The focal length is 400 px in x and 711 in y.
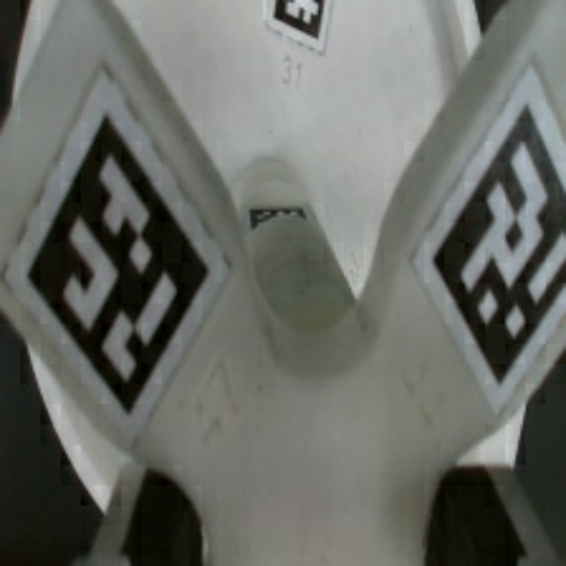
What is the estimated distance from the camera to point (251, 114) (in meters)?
0.171

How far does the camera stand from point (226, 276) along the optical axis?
0.203 ft

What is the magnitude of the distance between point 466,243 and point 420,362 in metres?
0.013

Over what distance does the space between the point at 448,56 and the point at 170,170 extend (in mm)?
156

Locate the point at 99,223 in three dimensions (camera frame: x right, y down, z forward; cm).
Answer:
(-2.7, -0.4, 5.8)

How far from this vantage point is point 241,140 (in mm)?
173

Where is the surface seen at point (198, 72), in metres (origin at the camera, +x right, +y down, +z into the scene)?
(-0.036, -0.048, 0.165)

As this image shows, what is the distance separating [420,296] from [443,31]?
5.28 inches

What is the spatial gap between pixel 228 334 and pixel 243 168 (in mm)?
116

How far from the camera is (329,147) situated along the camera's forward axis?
0.179 meters

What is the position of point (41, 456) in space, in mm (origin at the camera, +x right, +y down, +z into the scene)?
(-116, 47, 190)

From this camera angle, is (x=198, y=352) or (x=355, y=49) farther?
(x=355, y=49)

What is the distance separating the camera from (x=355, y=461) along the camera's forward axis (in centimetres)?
7.2

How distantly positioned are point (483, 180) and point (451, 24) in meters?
0.128

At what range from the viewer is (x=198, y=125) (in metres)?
0.169

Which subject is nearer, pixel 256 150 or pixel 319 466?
pixel 319 466

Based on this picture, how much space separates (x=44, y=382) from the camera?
165 millimetres

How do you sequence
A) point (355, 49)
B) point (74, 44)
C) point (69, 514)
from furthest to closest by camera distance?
1. point (69, 514)
2. point (355, 49)
3. point (74, 44)

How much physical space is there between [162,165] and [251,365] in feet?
0.075

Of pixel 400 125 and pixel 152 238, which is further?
pixel 400 125

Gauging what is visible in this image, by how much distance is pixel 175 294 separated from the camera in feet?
0.202

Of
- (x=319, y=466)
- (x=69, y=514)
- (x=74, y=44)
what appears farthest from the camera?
(x=69, y=514)

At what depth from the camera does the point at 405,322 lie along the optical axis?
6.5cm
